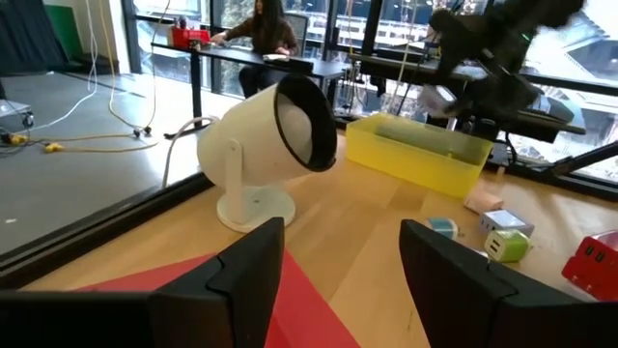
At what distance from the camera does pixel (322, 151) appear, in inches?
Approx. 15 inches.
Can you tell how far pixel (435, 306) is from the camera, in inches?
Approx. 3 inches.
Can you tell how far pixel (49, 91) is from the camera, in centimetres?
Approx. 372 centimetres.
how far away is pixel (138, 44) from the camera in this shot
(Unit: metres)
Approx. 4.16 metres.
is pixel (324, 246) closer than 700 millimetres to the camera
Yep.
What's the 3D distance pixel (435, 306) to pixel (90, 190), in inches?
Approx. 96 inches.
